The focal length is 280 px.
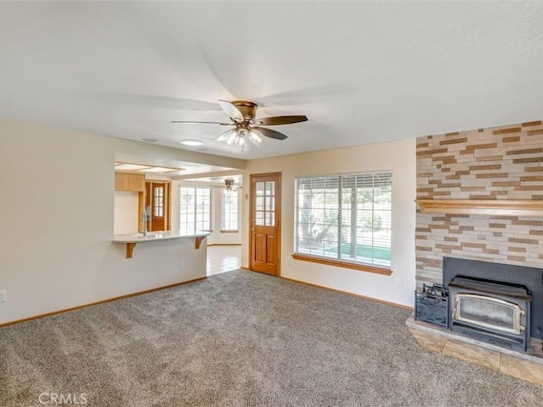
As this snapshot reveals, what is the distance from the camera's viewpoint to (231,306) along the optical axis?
3.83 m

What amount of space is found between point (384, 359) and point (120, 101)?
11.1ft

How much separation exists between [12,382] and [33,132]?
265cm

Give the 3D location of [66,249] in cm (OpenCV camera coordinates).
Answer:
(-262, 59, 359)

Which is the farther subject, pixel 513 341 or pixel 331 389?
pixel 513 341

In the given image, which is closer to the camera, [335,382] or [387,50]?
[387,50]

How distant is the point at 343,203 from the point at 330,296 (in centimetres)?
149

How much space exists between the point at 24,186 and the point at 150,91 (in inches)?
88.8

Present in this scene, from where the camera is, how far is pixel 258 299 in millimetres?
4105

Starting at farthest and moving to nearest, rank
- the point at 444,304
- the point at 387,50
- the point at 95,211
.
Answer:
1. the point at 95,211
2. the point at 444,304
3. the point at 387,50

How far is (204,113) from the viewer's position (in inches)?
110

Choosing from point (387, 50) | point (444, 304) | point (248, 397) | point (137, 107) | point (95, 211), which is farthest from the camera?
point (95, 211)

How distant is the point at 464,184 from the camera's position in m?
3.38

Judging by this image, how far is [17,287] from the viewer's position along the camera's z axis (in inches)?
129

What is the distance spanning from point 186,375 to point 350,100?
8.90ft

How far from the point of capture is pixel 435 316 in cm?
323

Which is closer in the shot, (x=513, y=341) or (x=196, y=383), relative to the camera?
(x=196, y=383)

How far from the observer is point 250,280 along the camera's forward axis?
200 inches

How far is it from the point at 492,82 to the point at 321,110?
1331mm

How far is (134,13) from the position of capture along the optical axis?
137 cm

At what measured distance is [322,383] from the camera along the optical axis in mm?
2205

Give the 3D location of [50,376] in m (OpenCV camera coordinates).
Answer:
(-1.77, 1.39, 2.25)

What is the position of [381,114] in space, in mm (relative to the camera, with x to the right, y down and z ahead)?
(1129, -912, 2834)
